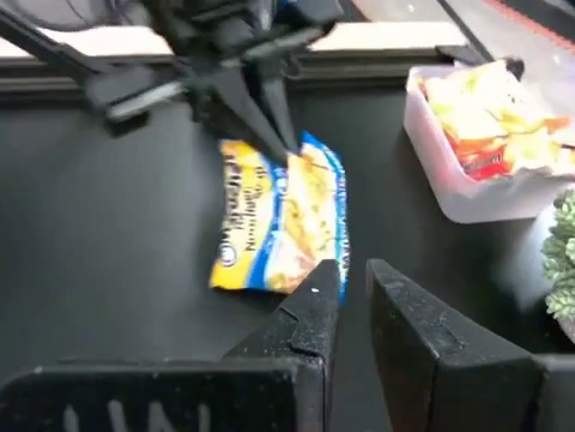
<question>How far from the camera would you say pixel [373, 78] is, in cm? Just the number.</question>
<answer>50.5</answer>
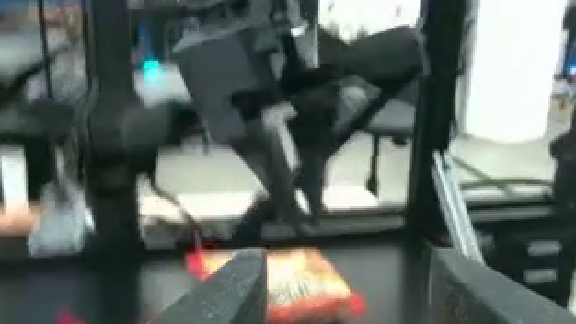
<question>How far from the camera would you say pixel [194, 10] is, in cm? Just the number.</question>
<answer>35.6</answer>
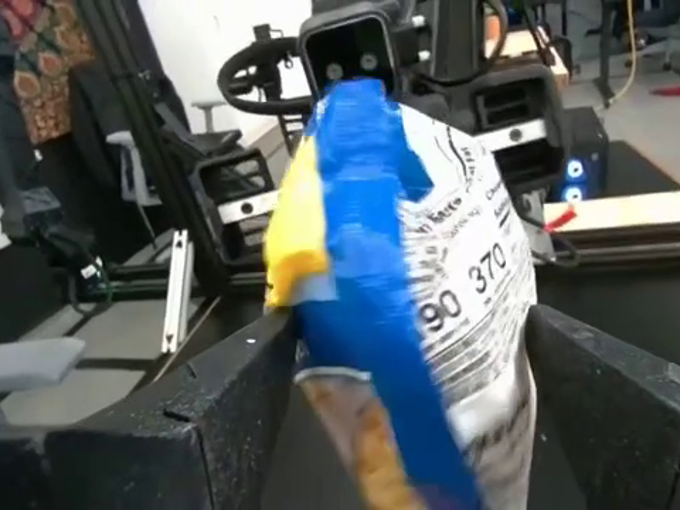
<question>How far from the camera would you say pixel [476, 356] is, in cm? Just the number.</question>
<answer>9.4</answer>
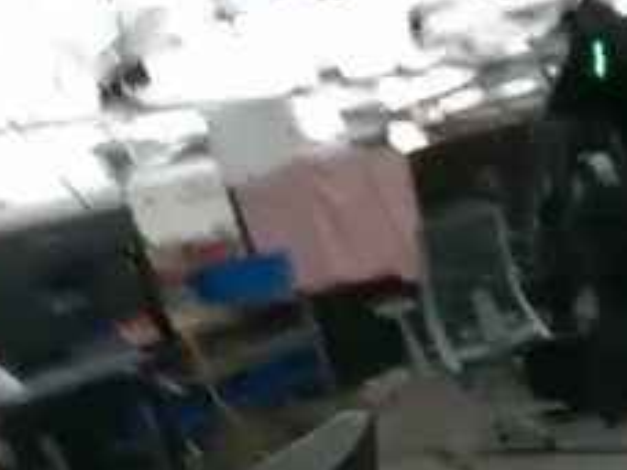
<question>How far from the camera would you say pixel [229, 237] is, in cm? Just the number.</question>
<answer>500.2</answer>
